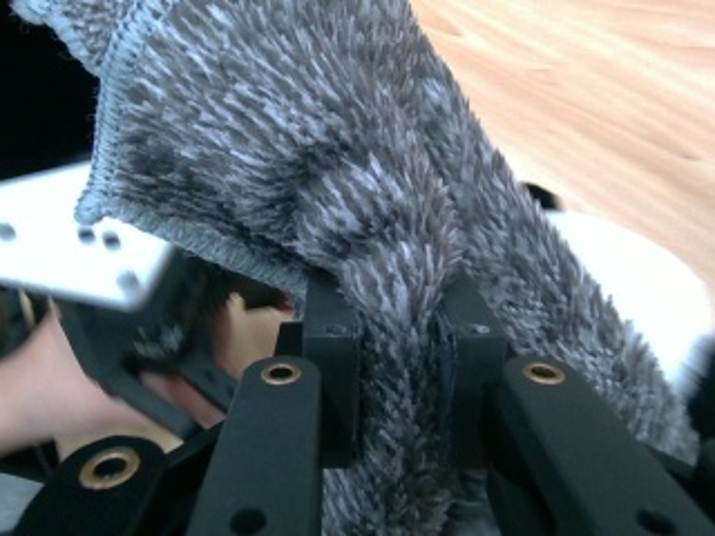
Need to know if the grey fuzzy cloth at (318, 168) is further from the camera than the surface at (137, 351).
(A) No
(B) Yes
(A) No
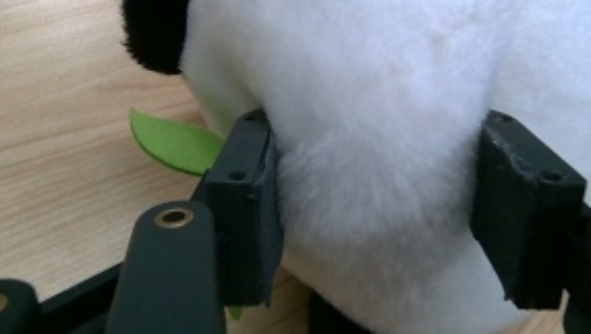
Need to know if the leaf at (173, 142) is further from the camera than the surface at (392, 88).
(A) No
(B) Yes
(B) Yes
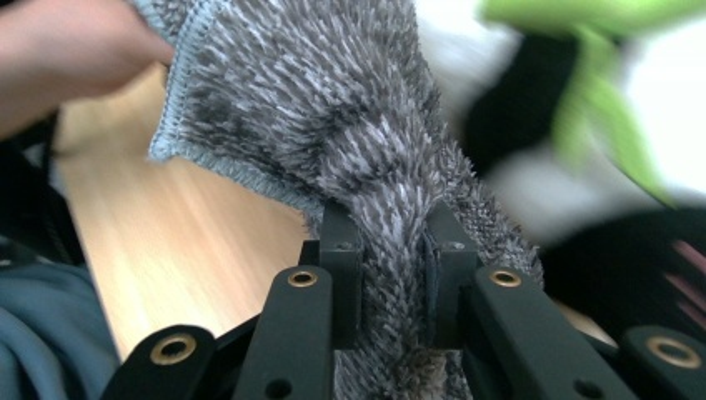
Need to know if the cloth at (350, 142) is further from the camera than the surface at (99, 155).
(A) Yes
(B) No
(B) No
